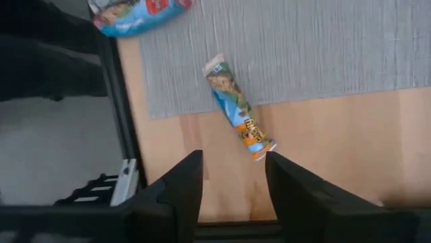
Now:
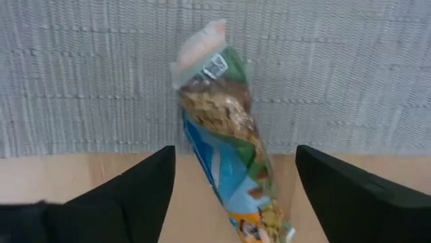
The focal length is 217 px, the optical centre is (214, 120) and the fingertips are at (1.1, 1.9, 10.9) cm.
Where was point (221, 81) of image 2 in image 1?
[219, 72]
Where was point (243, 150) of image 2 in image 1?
[233, 97]
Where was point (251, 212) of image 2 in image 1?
[242, 123]
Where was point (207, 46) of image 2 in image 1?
[214, 63]
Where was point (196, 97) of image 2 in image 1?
[211, 78]
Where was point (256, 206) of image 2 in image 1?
[243, 120]
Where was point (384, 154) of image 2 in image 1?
[311, 98]
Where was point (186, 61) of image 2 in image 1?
[207, 68]
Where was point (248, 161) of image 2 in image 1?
[236, 101]
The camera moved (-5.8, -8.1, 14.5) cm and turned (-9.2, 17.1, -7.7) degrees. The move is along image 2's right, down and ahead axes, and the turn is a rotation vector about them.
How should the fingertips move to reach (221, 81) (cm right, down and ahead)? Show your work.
Match in image 1: (219, 72)
Lens distortion: small
Without the rotation = (219, 72) rotated by (9.2, -17.1, 7.7) degrees = (161, 28)
Disparity in x = 161 − 221 = -60 px
Pixels from centre = 161 − 214 = -53 px
Depth = (focal length × move right − pixels from centre × move ahead) ÷ disparity = (217 × (-5.8) − (-53) × 14.5) ÷ (-60) = (-1258.6 − (-768.5)) ÷ (-60) = -490.1 ÷ (-60) = 8.2 cm
Right of the camera = (x − centre x) × depth ÷ focal length = (221 − 214) × 8.2 ÷ 217 = 0.3 cm
Down from the camera = (y − centre y) × depth ÷ focal length = (81 − 120) × 8.2 ÷ 217 = -1.5 cm
Offset = (right, down, depth) − fingertips = (0.3, -1.5, 8.2) − (1.1, 1.9, 10.9) = (-0.8, -3.4, -2.7) cm
Between the fingers? no
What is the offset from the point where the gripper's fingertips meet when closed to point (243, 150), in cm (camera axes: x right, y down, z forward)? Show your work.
Match in image 1: (233, 97)
Lens distortion: small
Without the rotation = (233, 97) rotated by (9.2, -17.1, 7.7) degrees = (173, 58)
Disparity in y = 58 − 150 = -92 px
Pixels from centre = 58 − 120 = -62 px
Depth = (focal length × move down − pixels from centre × move ahead) ÷ disparity = (217 × (-8.1) − (-62) × 14.5) ÷ (-92) = (-1757.7 − (-899)) ÷ (-92) = -858.7 ÷ (-92) = 9.3 cm
Right of the camera = (x − centre x) × depth ÷ focal length = (243 − 214) × 9.3 ÷ 217 = 1.2 cm
Down from the camera = (y − centre y) × depth ÷ focal length = (150 − 120) × 9.3 ÷ 217 = 1.3 cm
Offset = (right, down, depth) − fingertips = (1.2, 1.3, 9.3) − (1.1, 1.9, 10.9) = (0.1, -0.6, -1.6) cm
Between the fingers? maybe
